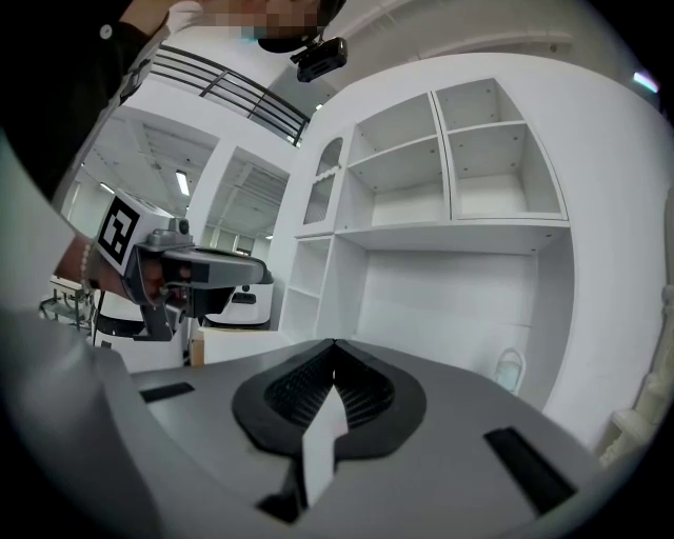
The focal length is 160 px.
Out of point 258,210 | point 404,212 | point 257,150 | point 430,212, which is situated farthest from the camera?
point 258,210

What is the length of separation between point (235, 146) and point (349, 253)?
194.0 cm

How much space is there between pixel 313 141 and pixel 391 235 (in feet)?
6.372

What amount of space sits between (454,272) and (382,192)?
0.523 meters

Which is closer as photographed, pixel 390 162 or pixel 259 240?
pixel 390 162

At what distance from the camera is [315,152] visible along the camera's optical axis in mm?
1537

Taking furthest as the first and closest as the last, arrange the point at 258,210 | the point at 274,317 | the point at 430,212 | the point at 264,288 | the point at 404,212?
1. the point at 258,210
2. the point at 274,317
3. the point at 264,288
4. the point at 404,212
5. the point at 430,212

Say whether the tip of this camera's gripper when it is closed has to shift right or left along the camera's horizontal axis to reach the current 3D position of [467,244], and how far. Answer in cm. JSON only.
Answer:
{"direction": "right", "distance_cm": 41.7}

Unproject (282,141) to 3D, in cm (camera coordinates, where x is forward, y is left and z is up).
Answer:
(180.7, 74.5, 174.3)

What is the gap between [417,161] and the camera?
0.501 meters

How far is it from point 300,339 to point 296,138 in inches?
109.98

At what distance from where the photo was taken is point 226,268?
0.133m

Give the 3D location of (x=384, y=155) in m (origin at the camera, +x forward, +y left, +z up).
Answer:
(0.518, -0.184, 0.425)

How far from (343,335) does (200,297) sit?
0.633 meters

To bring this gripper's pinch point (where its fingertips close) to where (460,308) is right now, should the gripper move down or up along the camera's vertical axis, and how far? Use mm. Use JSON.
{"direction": "down", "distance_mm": 96}

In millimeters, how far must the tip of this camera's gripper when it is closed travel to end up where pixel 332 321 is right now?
555

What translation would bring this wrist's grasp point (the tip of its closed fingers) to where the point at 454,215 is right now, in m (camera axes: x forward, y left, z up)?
(0.217, -0.293, 0.179)

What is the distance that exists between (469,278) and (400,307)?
0.947 feet

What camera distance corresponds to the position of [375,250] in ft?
2.511

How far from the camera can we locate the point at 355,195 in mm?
685

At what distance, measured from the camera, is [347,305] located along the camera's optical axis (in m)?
0.688

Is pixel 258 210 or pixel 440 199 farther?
pixel 258 210

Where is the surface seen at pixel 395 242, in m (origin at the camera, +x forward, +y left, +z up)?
(0.564, -0.219, 0.090)

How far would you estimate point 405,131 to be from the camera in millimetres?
629

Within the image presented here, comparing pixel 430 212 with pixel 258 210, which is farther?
pixel 258 210

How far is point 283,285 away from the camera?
1359 mm

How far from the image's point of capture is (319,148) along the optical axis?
0.846 metres
